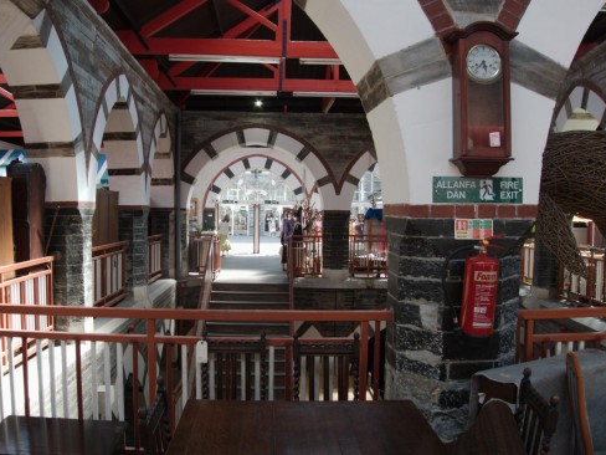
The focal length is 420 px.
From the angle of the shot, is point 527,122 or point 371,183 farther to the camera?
point 371,183

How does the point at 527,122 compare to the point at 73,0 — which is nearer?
the point at 527,122

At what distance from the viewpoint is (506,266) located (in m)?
2.74

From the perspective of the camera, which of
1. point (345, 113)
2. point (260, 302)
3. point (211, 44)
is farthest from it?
point (345, 113)

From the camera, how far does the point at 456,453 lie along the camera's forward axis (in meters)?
1.75

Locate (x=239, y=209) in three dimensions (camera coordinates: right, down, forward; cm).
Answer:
(-390, -108, 2517)

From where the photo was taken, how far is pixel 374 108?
2.79 m

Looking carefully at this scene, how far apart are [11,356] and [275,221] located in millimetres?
22200

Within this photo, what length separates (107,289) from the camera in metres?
5.85

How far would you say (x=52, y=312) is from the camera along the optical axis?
95.2 inches

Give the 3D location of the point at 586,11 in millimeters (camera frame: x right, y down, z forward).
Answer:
(1687, -1290, 2689)

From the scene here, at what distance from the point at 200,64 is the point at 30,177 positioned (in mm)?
5279

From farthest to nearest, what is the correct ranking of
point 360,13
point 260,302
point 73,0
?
1. point 260,302
2. point 73,0
3. point 360,13

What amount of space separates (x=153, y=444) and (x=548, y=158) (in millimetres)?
2905

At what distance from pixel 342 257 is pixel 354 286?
3.34ft

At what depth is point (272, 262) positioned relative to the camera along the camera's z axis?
1142 cm

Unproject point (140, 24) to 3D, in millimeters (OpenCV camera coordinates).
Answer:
(-2276, -2847, 5732)

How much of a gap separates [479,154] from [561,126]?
20.6 feet

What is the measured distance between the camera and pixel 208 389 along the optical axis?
8.29ft

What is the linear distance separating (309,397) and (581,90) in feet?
22.2

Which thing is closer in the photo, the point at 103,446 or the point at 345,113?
the point at 103,446

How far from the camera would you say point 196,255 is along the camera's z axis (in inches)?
393

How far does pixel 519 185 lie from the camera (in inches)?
106
